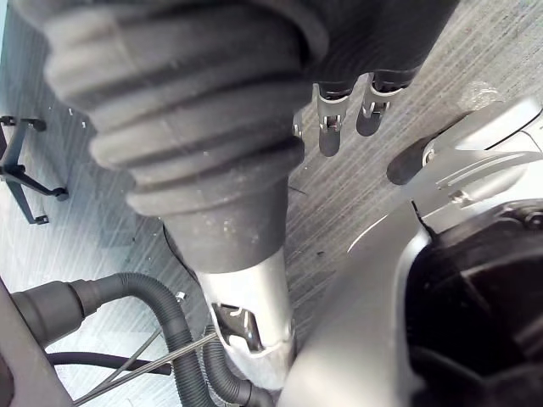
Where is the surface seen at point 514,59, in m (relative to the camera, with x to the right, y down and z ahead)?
(0.442, -0.273, 0.438)

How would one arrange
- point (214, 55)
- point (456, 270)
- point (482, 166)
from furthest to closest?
point (482, 166), point (456, 270), point (214, 55)

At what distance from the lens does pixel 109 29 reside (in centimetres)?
4.1

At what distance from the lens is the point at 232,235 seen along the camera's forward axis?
5.7 centimetres

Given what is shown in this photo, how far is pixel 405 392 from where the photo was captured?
0.062 meters

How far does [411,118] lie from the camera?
0.528 metres

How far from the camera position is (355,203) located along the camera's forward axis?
0.617 m

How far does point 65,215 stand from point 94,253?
0.272 metres

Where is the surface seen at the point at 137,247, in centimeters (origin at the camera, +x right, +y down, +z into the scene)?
(-52.8, 13.7, 105.8)

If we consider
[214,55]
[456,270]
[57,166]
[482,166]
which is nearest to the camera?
[214,55]

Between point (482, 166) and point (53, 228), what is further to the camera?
point (53, 228)

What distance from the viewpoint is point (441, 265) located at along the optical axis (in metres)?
0.116

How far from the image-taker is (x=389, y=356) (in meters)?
0.064

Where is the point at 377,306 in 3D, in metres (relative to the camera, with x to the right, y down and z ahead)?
(0.034, 0.028, 0.077)

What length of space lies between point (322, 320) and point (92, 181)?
4.287 feet

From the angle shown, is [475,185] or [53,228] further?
[53,228]

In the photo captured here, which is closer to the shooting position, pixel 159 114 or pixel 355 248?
pixel 159 114

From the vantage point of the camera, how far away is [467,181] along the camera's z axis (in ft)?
0.509

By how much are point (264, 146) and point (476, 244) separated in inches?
4.48

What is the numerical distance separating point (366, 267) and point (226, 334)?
6.1 centimetres

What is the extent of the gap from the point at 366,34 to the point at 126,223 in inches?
45.48

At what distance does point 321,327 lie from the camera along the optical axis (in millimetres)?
76
